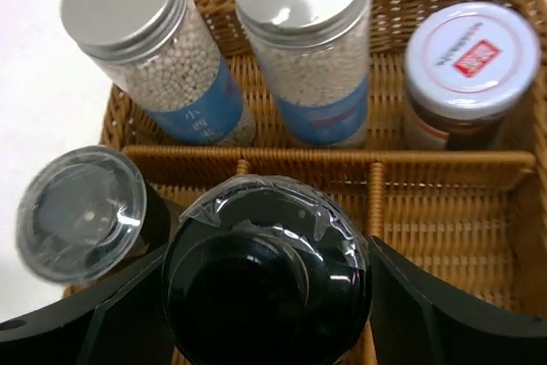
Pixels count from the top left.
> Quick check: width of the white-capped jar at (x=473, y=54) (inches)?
Maybe 2in.
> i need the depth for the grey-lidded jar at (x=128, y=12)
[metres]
Maybe 0.17m.
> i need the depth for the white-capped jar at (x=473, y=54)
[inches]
Depth: 8in.
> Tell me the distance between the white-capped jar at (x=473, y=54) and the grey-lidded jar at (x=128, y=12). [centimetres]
~16cm
